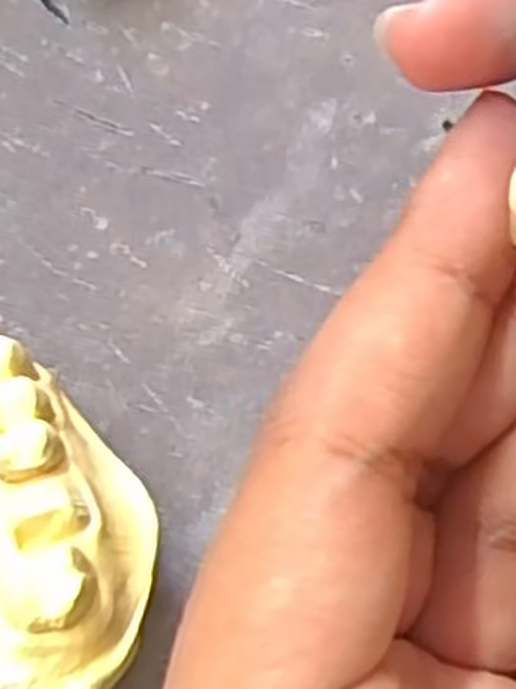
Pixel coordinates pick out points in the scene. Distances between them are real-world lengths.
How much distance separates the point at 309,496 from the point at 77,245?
0.108 m

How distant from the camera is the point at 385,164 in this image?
0.192 metres

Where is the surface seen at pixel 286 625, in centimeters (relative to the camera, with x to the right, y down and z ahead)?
(0.3, 2.4, 8.7)

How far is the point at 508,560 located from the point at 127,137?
0.388ft

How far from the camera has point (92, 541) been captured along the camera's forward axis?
0.147 metres

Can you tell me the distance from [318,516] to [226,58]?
0.442ft

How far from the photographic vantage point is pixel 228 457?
0.171m

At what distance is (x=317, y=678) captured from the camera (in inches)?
3.40

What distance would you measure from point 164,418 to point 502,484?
77 millimetres

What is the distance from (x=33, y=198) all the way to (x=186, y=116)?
0.033m

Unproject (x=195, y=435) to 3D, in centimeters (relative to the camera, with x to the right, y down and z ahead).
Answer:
(-1.0, 1.5, 17.3)

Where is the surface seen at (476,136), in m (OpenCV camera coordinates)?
(0.023, -0.022, 0.102)

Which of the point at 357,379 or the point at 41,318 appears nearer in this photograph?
the point at 357,379

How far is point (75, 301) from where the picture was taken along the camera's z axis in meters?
0.183

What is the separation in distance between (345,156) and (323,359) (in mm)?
105

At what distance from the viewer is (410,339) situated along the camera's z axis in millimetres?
95

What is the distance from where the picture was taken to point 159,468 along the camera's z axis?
17.1 centimetres

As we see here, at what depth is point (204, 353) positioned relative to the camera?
17.8cm

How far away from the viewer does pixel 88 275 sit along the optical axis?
0.185 m

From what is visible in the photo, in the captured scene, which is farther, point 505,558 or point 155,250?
point 155,250
